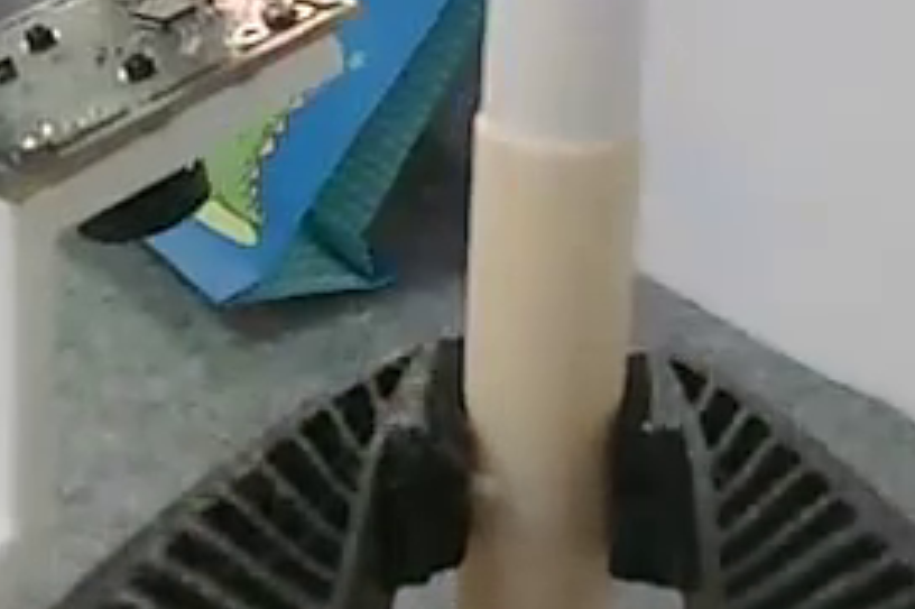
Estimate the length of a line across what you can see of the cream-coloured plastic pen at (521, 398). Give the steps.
Actual size ≈ 1.3 cm
Endpoints: (466, 396), (620, 403)
Apparent size = √((620 − 466)² + (403 − 396)²) = 154 px
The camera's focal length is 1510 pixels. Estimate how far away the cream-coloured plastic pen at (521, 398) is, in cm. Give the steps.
Distance = focal length × actual size / apparent size = 1510 × 1.3 / 154 = 12.7 cm
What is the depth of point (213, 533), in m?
0.099
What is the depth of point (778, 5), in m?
0.563
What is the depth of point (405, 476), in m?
0.111
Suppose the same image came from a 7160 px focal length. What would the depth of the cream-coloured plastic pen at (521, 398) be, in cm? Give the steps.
Distance = focal length × actual size / apparent size = 7160 × 1.3 / 154 = 60.4 cm
